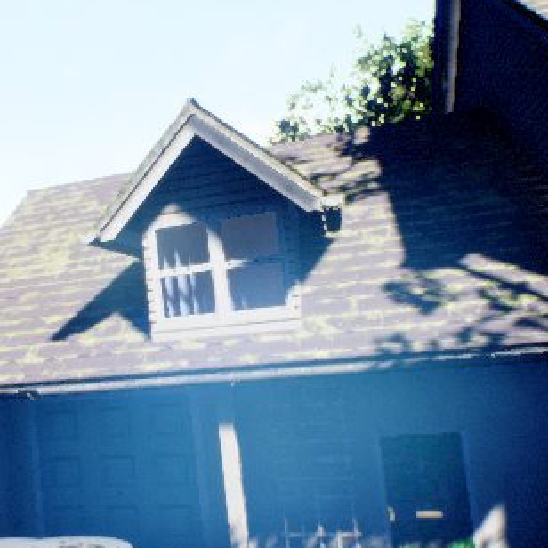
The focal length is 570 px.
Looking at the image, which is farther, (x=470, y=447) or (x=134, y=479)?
(x=134, y=479)

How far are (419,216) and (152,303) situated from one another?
14.8 ft

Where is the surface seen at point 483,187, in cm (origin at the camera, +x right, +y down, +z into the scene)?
(325, -137, 1004)

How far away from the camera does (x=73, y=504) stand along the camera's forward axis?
10.3m

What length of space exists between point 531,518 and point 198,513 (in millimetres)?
5179

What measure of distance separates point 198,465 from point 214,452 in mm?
381

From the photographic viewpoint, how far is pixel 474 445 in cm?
849

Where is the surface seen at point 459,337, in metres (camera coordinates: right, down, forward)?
(2.12, 0.77, 7.27)

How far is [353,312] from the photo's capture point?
7.93 m

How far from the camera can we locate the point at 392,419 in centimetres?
862

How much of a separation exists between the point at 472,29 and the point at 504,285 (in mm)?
7243

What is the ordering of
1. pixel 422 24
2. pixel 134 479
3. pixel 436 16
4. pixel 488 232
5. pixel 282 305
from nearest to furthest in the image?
1. pixel 282 305
2. pixel 488 232
3. pixel 134 479
4. pixel 436 16
5. pixel 422 24

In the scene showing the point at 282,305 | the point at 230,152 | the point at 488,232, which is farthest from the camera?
the point at 488,232

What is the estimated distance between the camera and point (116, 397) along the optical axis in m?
10.4

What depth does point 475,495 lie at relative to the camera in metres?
8.44

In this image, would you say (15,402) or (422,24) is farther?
(422,24)

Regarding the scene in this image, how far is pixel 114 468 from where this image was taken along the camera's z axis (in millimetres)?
10315

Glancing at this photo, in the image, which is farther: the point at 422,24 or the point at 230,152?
the point at 422,24

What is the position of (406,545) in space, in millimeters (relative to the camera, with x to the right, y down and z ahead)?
(1811, 3899, 8523)

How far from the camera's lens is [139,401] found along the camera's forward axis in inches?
408

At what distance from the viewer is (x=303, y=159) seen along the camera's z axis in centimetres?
1222

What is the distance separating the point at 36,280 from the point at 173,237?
3412mm

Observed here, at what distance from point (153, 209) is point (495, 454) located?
5.85m
